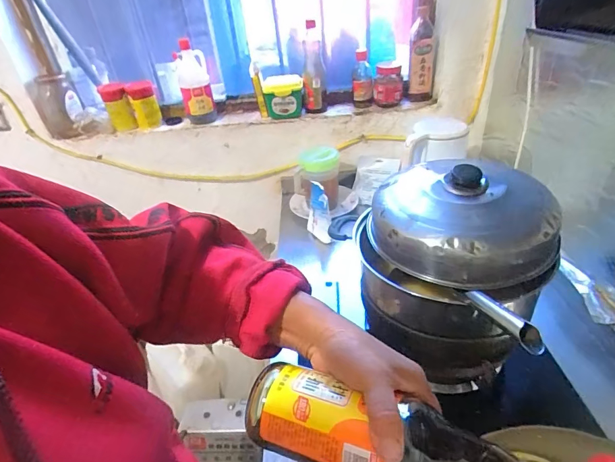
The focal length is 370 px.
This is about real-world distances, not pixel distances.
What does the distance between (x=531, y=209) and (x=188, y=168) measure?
958 mm

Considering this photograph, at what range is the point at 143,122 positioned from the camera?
109.7 centimetres

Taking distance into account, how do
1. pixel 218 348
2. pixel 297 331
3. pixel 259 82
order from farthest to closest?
pixel 218 348 > pixel 259 82 > pixel 297 331

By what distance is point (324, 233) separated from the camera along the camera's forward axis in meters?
0.948

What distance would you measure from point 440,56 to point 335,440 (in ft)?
3.591

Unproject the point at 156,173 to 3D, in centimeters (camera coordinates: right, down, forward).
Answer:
(-47.9, -18.0, 118.6)

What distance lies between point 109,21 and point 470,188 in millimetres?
1177

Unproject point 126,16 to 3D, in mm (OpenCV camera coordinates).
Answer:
(-543, -642, 1123)

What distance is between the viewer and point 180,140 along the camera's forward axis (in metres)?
1.119

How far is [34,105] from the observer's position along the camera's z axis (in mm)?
1051

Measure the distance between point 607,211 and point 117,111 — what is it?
121.3cm

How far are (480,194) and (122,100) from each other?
999 millimetres

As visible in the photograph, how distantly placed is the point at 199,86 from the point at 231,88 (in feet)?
0.474

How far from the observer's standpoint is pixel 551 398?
24.40 inches

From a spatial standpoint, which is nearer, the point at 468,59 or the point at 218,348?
the point at 468,59

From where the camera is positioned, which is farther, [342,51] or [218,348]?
[218,348]

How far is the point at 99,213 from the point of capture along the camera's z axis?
0.973 ft

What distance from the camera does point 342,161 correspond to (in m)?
1.171

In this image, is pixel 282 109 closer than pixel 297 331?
No

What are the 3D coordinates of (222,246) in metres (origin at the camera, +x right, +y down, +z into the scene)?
(-0.089, 0.016, 0.394)

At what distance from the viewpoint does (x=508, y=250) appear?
47.3cm

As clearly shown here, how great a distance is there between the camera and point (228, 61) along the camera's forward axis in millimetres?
1109

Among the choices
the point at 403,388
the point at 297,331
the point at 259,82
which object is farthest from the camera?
the point at 259,82
